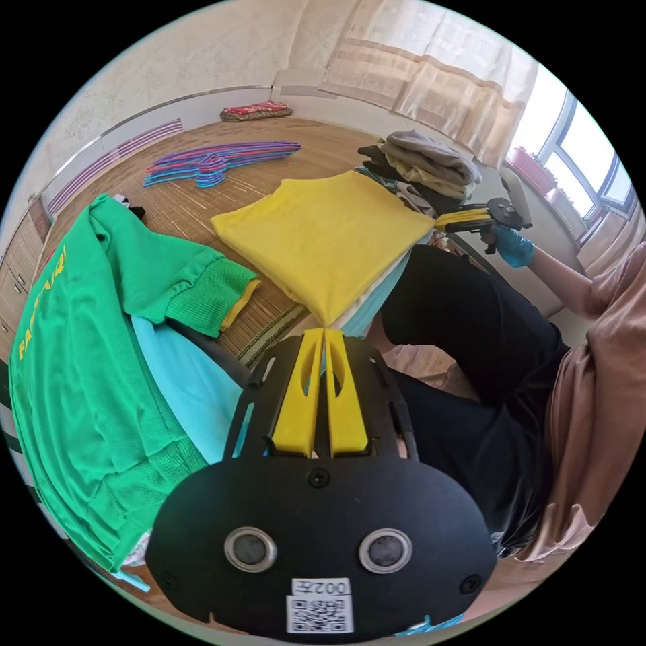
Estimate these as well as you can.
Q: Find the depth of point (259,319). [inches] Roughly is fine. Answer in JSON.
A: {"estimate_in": 8}
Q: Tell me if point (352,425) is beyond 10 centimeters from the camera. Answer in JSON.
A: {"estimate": false}
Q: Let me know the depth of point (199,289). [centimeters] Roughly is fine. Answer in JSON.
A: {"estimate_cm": 17}
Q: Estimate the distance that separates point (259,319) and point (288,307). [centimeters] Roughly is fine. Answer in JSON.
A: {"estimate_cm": 3}
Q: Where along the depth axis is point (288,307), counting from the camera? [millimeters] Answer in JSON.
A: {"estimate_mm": 204}
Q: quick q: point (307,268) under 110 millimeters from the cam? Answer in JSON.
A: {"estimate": false}
